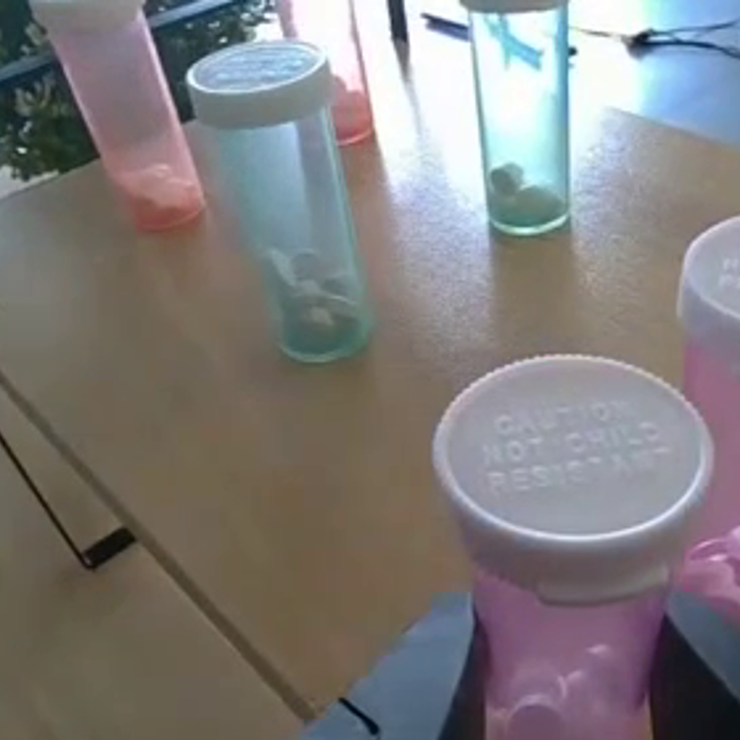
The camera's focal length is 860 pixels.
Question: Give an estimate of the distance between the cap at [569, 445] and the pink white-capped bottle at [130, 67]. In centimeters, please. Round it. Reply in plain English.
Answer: The 3D distance between the cap at [569, 445] and the pink white-capped bottle at [130, 67] comes to 19cm.

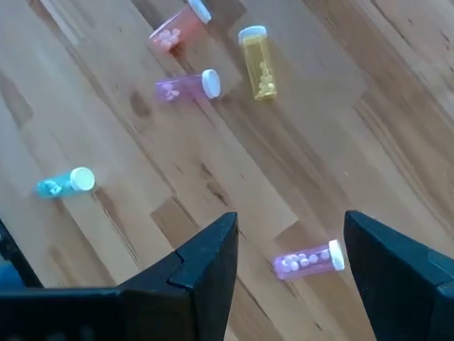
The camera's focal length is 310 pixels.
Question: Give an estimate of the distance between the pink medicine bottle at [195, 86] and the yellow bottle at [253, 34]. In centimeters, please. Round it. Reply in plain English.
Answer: The 3D distance between the pink medicine bottle at [195, 86] and the yellow bottle at [253, 34] comes to 8cm.

